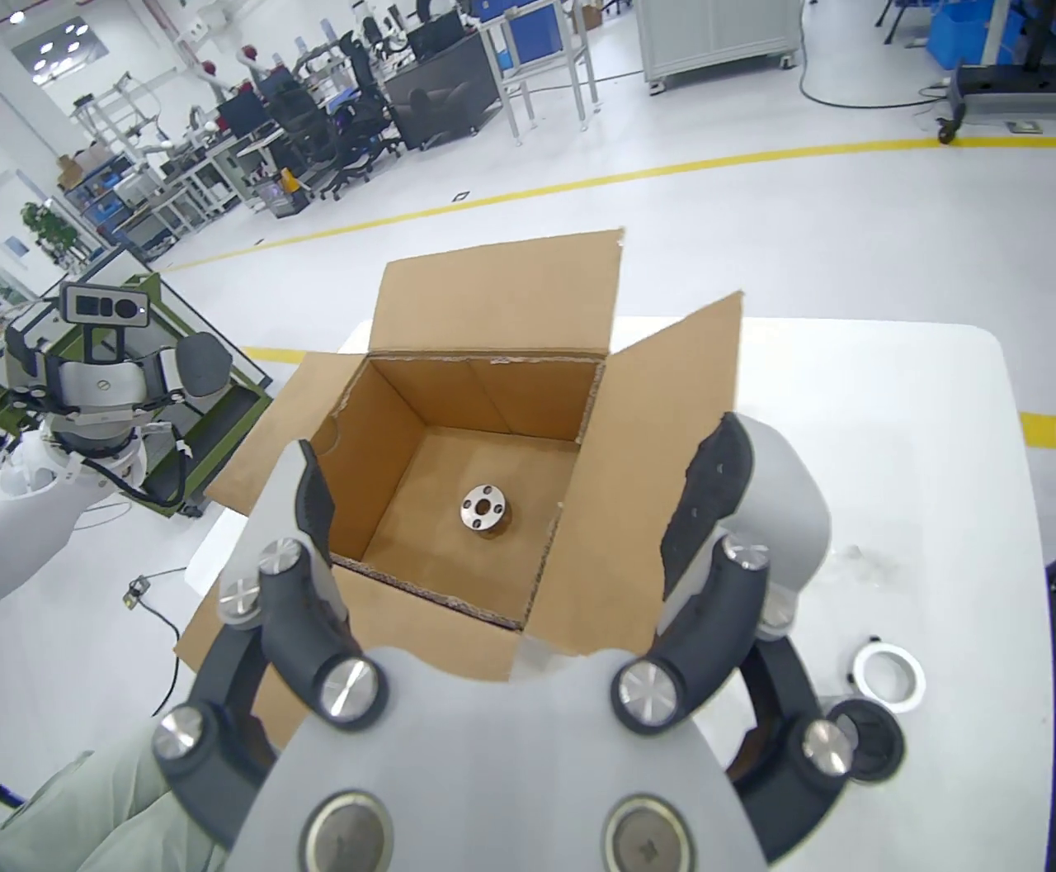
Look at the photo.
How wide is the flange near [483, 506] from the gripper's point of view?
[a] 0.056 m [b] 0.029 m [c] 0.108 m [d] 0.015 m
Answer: [a] 0.056 m
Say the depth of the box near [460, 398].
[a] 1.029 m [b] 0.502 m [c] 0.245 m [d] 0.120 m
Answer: [b] 0.502 m
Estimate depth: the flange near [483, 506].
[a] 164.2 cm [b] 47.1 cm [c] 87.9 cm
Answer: [b] 47.1 cm
